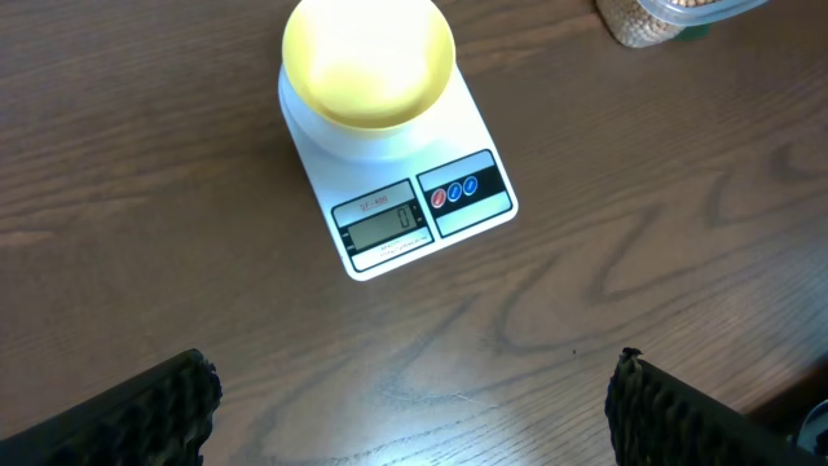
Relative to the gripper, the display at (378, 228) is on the left.
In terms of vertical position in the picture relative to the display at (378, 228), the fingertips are further down.
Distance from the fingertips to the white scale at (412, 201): 9.8 inches.
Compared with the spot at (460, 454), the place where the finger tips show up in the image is higher.
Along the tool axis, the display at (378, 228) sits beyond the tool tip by 9.0 inches.
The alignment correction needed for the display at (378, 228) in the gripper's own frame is 1.2 inches to the left and 2.8 inches down.
